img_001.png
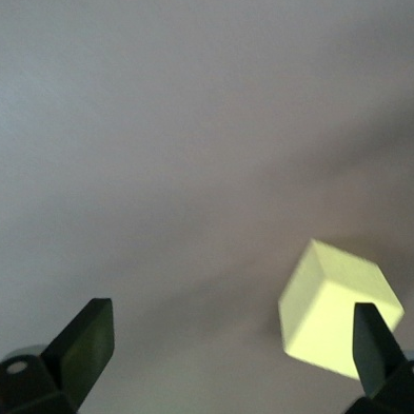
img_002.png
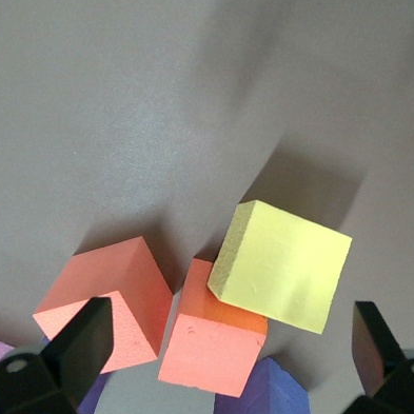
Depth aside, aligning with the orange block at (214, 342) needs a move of 1.9 centimetres to the left and 6.1 centimetres down.
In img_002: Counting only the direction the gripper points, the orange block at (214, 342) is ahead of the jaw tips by 9.6 centimetres.
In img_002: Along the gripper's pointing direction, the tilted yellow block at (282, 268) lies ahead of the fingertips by 7.1 centimetres.
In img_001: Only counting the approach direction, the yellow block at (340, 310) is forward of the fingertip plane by 9.6 centimetres.
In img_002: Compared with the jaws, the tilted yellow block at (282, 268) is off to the right.
